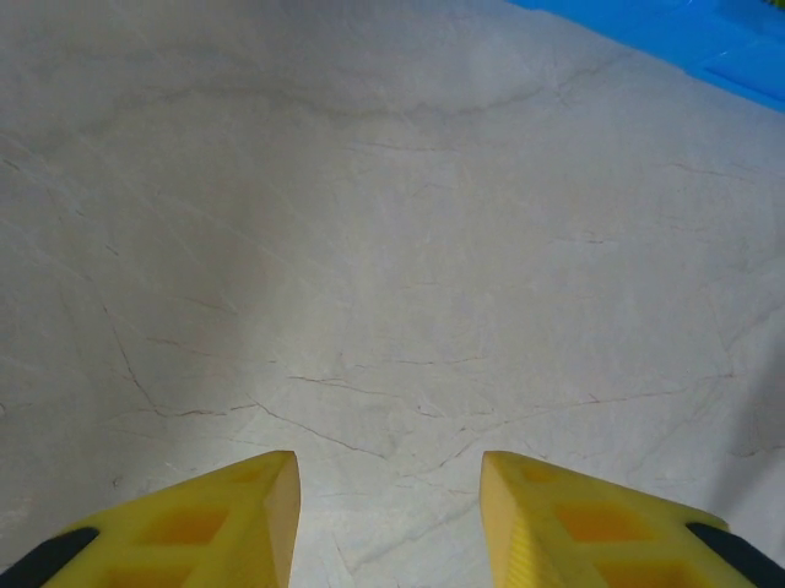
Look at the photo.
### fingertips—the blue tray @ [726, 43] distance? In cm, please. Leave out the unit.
21.8

